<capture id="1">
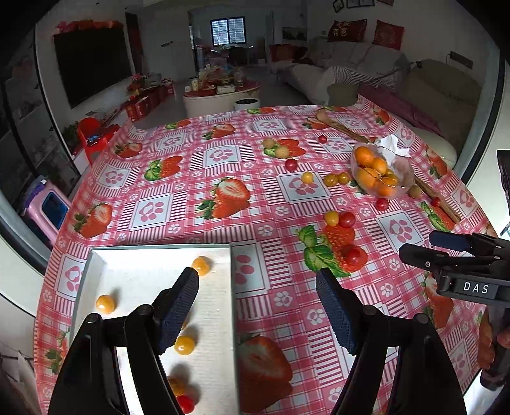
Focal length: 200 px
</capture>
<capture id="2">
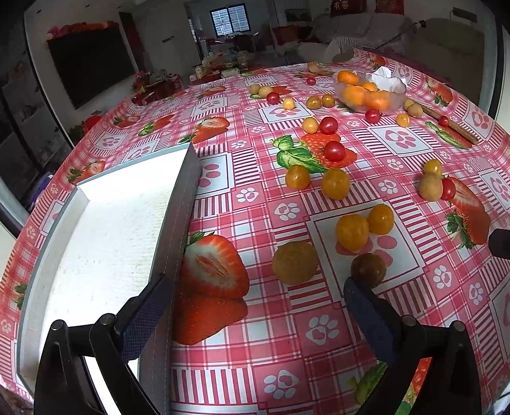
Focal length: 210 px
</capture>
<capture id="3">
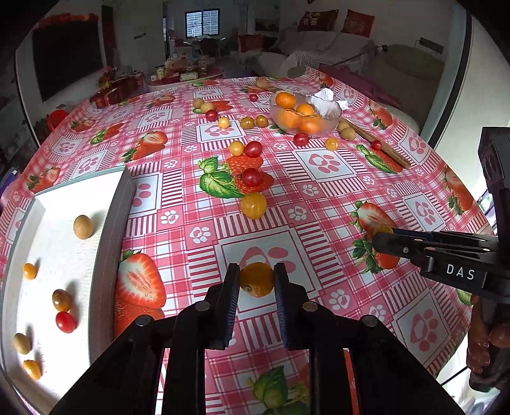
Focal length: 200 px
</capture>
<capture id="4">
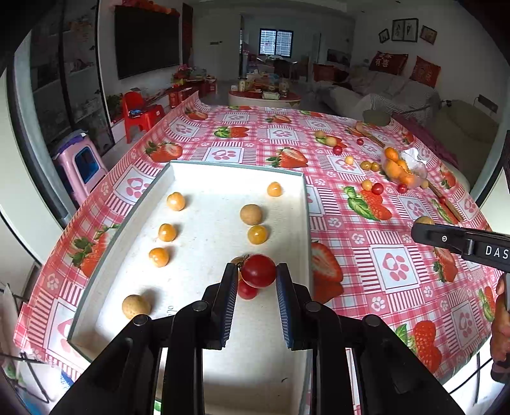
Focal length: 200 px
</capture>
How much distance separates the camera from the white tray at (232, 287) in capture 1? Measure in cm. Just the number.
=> 17.9
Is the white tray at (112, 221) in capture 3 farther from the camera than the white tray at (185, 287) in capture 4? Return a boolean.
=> False
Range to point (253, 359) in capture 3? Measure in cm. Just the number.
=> 11.5
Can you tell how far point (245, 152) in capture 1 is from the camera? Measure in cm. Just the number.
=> 38.3
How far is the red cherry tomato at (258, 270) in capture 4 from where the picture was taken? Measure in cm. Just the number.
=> 11.5
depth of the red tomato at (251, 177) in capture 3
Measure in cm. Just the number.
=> 20.8
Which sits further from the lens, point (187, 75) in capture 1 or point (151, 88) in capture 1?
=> point (187, 75) in capture 1
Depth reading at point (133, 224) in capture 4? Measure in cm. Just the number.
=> 21.1
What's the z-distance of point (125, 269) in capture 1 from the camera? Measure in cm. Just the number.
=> 22.0
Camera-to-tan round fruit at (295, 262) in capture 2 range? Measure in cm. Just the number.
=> 11.4
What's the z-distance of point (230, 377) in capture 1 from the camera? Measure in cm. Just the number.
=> 14.3
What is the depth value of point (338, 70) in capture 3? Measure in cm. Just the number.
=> 90.1
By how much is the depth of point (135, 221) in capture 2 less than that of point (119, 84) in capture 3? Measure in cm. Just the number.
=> 186.4
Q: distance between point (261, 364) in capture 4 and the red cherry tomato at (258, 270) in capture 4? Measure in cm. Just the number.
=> 9.5
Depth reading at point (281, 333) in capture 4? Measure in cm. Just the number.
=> 15.6
